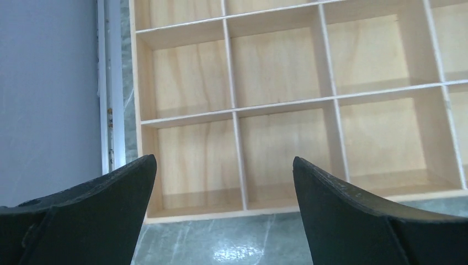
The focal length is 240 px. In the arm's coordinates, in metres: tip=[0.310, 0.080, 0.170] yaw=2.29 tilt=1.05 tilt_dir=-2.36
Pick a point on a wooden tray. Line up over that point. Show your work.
Wooden tray: pixel (325, 81)
Where the gripper would land: (238, 166)
Error right in the image: about 0.100 m
Error up in the image: about 0.099 m
Image right, in the arm's axes = (cos(yaw), sin(yaw)) = (cos(2.29), sin(2.29)) = (-0.659, 0.752)
Image up, in the arm's axes = (-sin(yaw), cos(yaw)) = (-0.752, -0.659)
Move = error right * image right + error up * image up = 0.100 * (-0.659, 0.752) + 0.099 * (-0.752, -0.659) = (-0.140, 0.010) m
Target = tip + move = (0.310, 0.080) + (-0.140, 0.010) = (0.170, 0.090) m
Distance to move = sqrt((-0.140)^2 + 0.010^2) = 0.140 m
Already lined up (within 0.02 m)? 0.140 >= 0.02, so no
